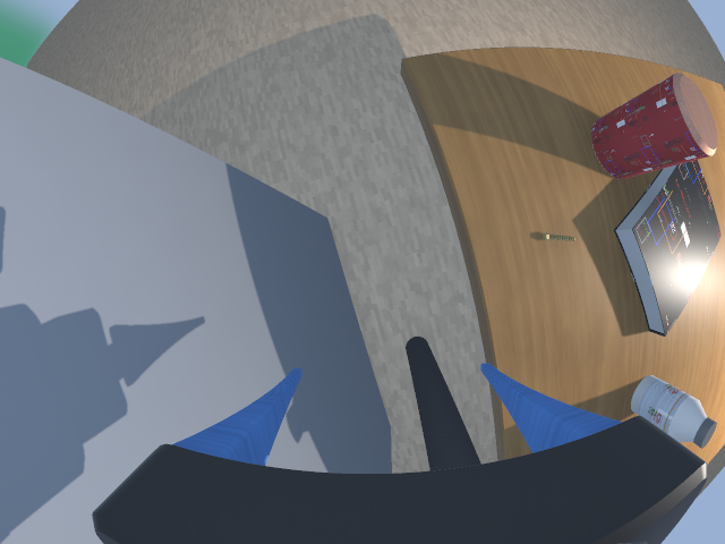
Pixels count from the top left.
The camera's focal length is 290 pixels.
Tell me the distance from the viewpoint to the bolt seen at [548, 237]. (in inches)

around 8.0in

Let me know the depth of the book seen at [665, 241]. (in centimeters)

around 17.0cm

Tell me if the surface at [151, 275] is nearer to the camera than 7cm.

no

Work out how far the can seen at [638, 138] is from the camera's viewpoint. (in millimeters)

around 134mm

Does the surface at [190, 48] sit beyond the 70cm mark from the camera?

yes

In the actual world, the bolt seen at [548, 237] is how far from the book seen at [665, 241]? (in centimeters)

around 15.2cm

